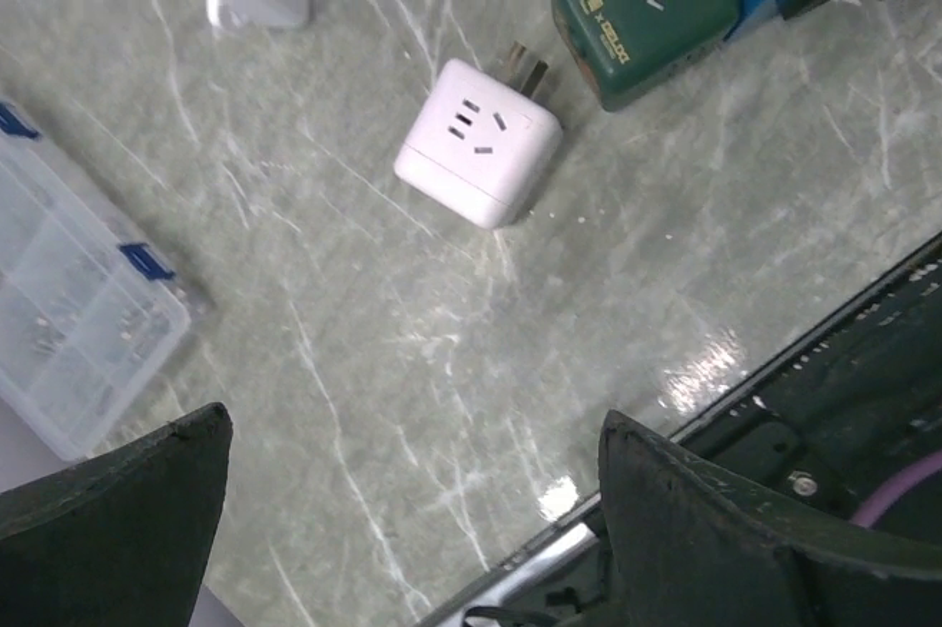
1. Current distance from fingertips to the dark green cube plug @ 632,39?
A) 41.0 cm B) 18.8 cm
B) 18.8 cm
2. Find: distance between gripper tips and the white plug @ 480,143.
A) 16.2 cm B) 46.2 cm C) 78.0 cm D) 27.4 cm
A) 16.2 cm
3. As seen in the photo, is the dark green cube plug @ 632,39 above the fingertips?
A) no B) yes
B) yes
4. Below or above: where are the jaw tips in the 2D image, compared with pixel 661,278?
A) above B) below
B) below
